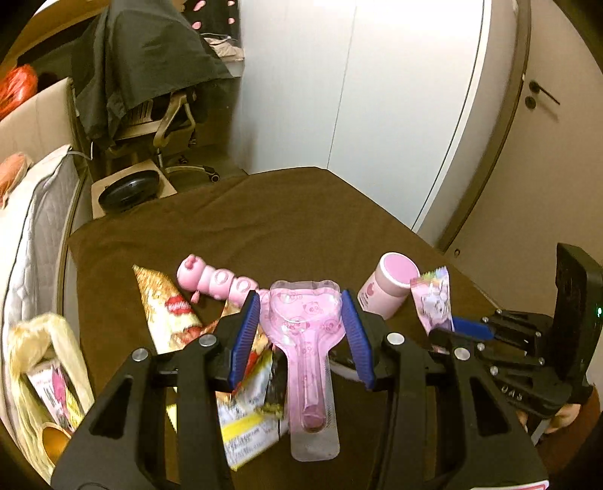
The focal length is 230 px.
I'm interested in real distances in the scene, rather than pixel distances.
The spot at pixel (185,163) to the spot at pixel (203,172), how far?
28.2 cm
The spot at pixel (212,127) to the spot at pixel (190,353), how far?
169.8 cm
The spot at pixel (436,151) to the spot at pixel (118,284), how far?
66.7 cm
From the camera's point of view, is the spot at pixel (185,163) or the spot at pixel (190,353) farther away?
the spot at pixel (185,163)
